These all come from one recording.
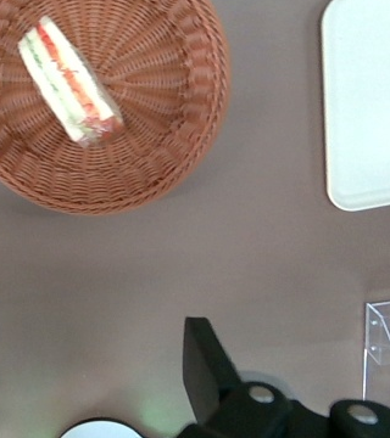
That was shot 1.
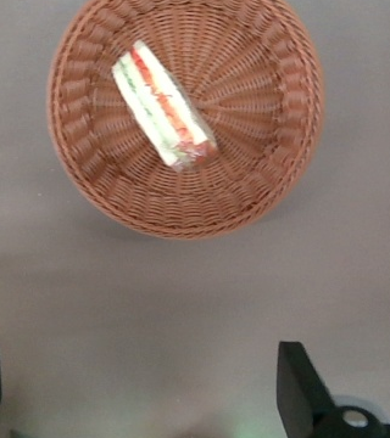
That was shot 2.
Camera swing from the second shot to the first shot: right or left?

Right.

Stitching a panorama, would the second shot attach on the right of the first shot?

No.

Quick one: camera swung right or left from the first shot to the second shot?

Left.

